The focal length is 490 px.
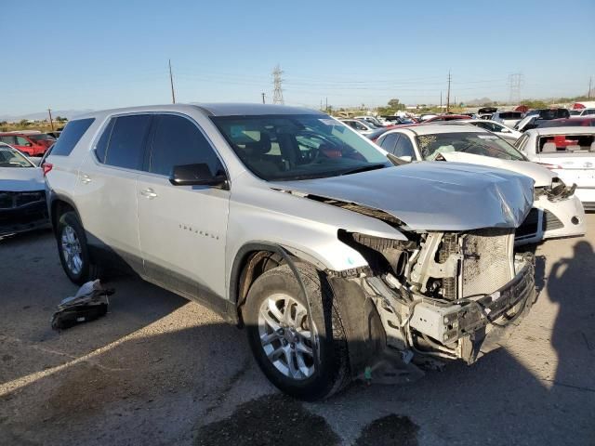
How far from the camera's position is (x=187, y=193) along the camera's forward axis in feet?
12.4

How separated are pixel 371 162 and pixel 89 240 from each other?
121 inches

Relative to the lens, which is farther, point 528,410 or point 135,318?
point 135,318

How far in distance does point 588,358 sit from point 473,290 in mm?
1228

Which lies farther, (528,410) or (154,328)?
(154,328)

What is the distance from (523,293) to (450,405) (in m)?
0.90

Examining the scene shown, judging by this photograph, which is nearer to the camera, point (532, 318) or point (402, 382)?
point (402, 382)

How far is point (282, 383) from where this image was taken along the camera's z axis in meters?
3.21

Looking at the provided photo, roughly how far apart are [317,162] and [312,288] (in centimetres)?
138

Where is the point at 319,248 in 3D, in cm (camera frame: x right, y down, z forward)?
(13, 15, 285)

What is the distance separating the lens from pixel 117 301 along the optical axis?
520 centimetres

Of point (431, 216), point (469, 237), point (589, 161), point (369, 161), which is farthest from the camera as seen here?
point (589, 161)

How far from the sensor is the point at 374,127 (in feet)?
94.1

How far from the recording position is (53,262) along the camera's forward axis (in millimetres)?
6867

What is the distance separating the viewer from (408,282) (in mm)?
2930

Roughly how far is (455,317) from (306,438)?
43.4 inches

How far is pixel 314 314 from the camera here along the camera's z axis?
9.40 ft

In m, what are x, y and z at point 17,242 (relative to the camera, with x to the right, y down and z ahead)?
(-4.81, 0.33, 8.37)

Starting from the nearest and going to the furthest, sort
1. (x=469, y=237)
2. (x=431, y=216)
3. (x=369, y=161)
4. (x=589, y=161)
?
(x=431, y=216) < (x=469, y=237) < (x=369, y=161) < (x=589, y=161)

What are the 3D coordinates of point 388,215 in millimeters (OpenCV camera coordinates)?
(529, -46, 2844)

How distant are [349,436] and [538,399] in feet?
4.25

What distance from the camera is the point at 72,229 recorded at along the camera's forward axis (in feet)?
18.0

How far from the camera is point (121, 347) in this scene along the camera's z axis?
413 centimetres
